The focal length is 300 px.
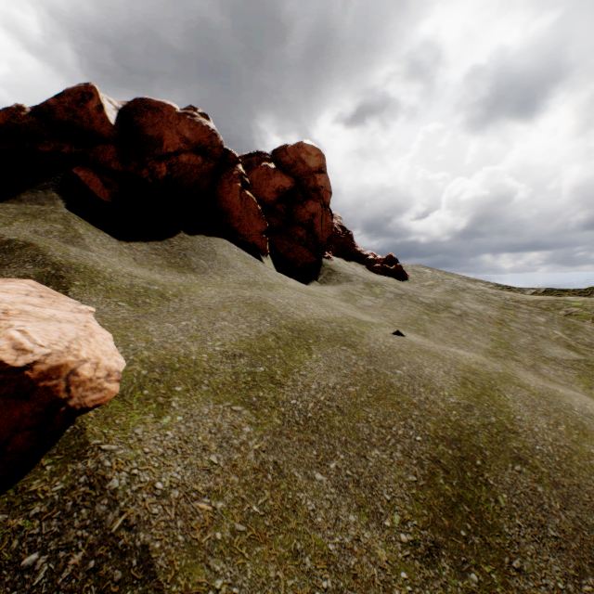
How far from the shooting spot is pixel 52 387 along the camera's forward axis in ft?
9.03

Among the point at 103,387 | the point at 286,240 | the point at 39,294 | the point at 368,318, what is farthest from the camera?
the point at 286,240

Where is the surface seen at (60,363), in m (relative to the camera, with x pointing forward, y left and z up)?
(2.86, 2.28, -0.64)

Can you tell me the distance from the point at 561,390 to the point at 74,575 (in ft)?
42.0

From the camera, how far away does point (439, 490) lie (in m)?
3.97

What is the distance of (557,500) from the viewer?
4.39 meters

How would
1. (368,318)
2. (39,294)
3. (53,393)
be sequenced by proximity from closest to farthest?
(53,393) → (39,294) → (368,318)

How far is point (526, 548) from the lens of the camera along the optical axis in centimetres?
371

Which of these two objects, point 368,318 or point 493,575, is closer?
point 493,575

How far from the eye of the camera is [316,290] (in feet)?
45.7

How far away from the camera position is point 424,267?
64.0m

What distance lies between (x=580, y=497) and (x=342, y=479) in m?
3.98

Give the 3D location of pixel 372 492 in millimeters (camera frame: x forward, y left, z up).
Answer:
(3668, -934, -2413)

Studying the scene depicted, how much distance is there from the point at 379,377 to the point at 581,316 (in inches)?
1449

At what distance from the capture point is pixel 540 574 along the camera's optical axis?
3.53 metres

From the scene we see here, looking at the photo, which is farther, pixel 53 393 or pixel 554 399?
pixel 554 399

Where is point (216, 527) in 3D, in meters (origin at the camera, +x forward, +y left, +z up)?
(2.63, 0.71, -2.04)

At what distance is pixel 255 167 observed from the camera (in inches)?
815

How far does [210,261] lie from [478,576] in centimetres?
890

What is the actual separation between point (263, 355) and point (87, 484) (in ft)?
9.83

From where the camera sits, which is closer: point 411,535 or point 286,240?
point 411,535

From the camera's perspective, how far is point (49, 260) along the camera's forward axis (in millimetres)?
5633

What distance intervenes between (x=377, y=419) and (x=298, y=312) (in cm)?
320
